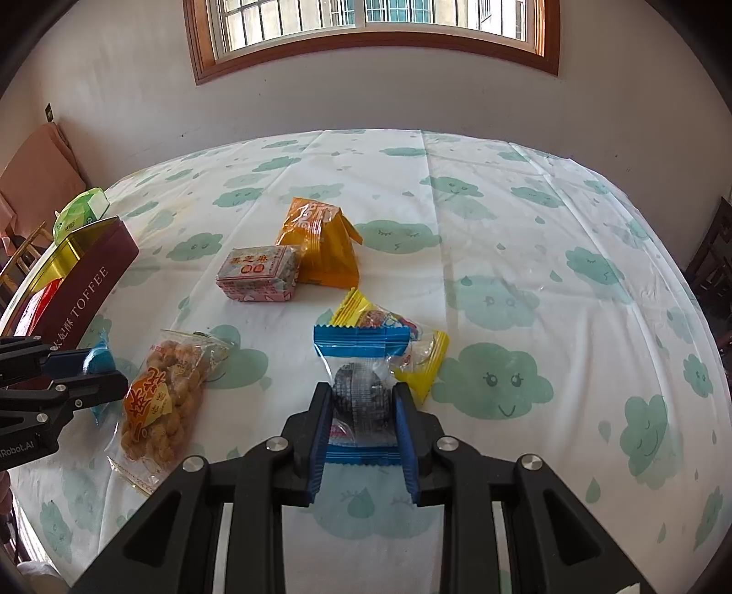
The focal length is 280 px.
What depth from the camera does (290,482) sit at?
0.07m

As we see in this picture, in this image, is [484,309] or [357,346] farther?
[484,309]

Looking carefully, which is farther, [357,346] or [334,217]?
[334,217]

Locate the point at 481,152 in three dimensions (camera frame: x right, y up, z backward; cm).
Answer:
(18.6, 25.1, -34.9)

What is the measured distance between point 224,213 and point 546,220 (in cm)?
33.3

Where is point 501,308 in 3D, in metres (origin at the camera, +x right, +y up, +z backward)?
(0.088, 0.005, -0.160)

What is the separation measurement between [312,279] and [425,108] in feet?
3.49

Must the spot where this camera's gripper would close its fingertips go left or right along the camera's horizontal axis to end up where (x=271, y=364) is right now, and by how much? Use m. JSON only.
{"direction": "left", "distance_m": 0.049}

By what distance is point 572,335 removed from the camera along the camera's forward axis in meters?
0.14

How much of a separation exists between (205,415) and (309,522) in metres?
0.08

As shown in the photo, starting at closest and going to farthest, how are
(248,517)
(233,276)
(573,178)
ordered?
(248,517) → (233,276) → (573,178)

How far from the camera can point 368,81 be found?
80.0cm

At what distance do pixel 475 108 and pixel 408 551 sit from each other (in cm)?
122.4

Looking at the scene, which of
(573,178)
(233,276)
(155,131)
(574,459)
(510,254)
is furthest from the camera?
(155,131)

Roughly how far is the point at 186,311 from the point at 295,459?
15.4cm

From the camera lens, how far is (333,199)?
0.835 feet

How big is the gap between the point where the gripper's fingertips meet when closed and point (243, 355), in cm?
7.2

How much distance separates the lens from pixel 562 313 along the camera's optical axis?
0.15 meters

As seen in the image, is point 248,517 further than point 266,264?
No

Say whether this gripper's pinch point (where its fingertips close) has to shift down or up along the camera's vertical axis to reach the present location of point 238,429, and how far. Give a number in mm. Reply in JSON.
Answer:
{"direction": "down", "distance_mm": 20}

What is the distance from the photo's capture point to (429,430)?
0.09 m

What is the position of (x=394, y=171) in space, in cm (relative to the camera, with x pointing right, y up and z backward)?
(3.9, 16.8, -29.3)

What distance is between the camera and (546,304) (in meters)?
0.16

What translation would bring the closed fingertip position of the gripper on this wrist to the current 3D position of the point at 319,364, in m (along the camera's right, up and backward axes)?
(-0.023, 0.011, -0.015)

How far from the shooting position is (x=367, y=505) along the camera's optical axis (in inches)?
3.90

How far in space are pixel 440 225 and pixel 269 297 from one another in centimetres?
14.6

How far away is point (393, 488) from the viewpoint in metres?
0.10
